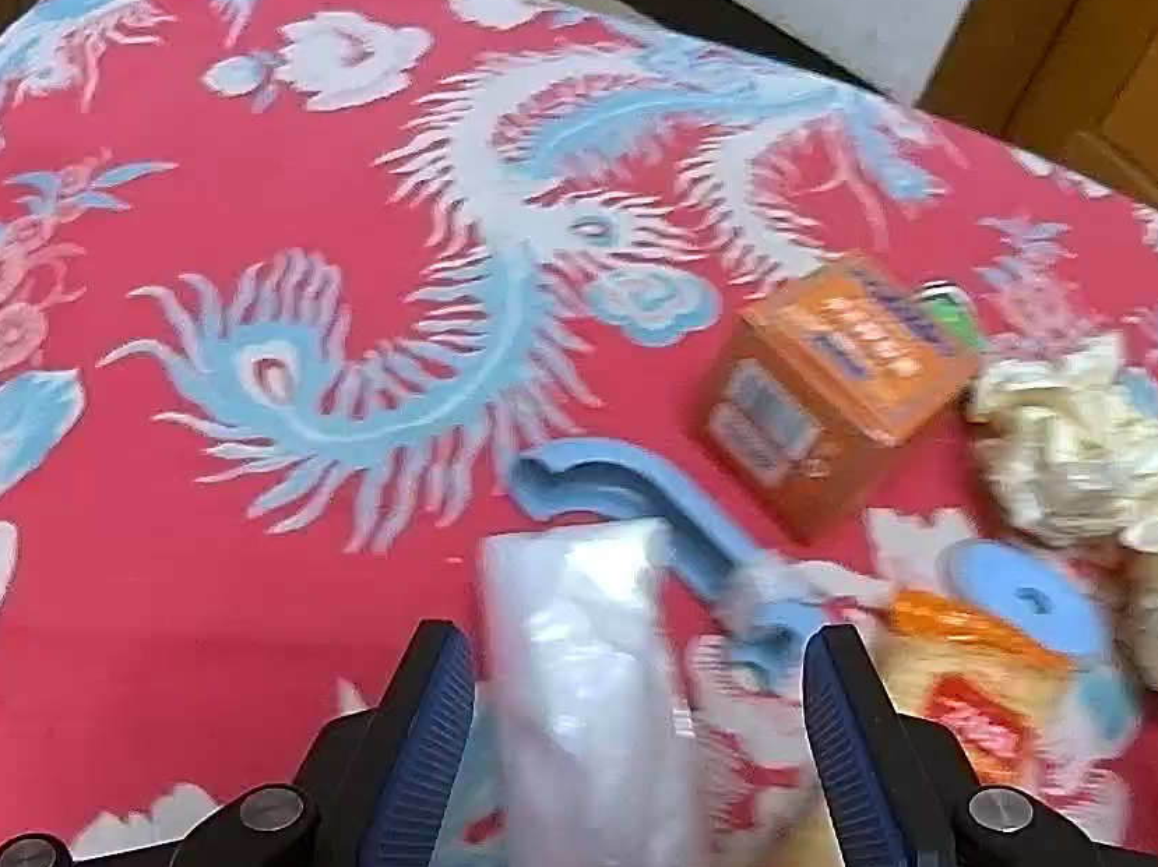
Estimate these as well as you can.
<question>Would a 0.03 m gap between the fingers be wide enough for the orange carton at (831,376)?</question>
<answer>No</answer>
<question>which way does the orange carton at (831,376) need to move to get to the silvery-white plastic wrapper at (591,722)? left or right?</question>
<answer>Left</answer>
<question>If the robot picked up the orange snack packet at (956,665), which way would it have to carry it in the image to reach the orange carton at (831,376), down or up?</question>
<answer>Up</answer>
<question>As the image shows it, is the orange snack packet left or right of the silvery-white plastic wrapper?</question>
<answer>Right</answer>
<question>Does the silvery-white plastic wrapper need to move down or up in the image so that it reaches the orange carton at (831,376)?</question>
<answer>Up</answer>
